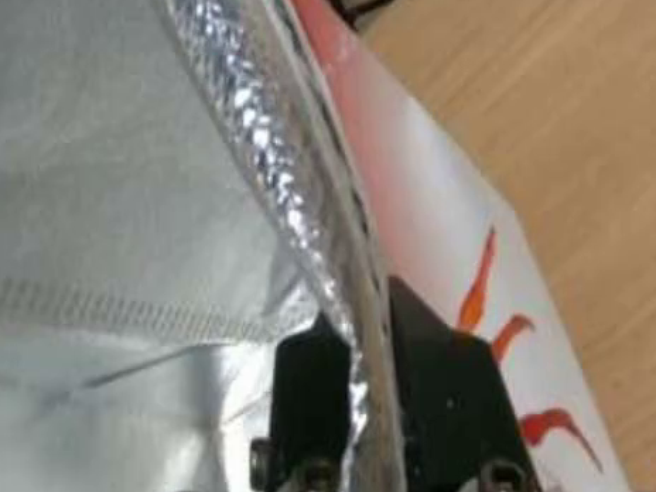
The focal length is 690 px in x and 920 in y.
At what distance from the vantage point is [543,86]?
0.502 m

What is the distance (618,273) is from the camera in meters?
0.405

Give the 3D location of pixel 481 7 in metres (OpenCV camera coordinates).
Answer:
(0.127, -0.148, 0.580)

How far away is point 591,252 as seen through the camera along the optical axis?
422 mm

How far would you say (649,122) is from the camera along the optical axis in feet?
1.426

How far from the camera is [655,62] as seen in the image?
17.72 inches

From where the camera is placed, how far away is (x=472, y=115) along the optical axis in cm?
53.5

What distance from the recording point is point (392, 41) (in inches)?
25.11

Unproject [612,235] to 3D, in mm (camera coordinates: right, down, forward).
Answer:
(171, -4, 417)

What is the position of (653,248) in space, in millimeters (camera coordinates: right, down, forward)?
(187, 1, 397)

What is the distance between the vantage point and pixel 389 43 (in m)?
0.637

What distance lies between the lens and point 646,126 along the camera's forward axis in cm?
43.5
